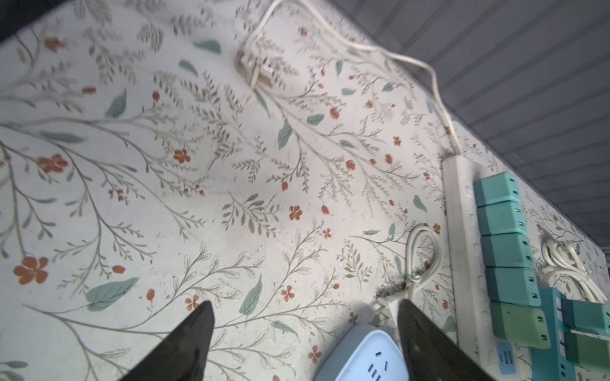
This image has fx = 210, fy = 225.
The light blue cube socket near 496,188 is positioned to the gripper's right.
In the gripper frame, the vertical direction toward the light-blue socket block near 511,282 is down.
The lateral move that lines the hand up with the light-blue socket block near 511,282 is 27.2 centimetres right.
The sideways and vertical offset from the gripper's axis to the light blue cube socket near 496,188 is 28.8 centimetres right and 5.3 centimetres down.
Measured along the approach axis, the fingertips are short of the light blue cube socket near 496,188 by 22.1 centimetres.
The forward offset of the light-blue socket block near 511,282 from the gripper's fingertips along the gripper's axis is 13.5 centimetres.
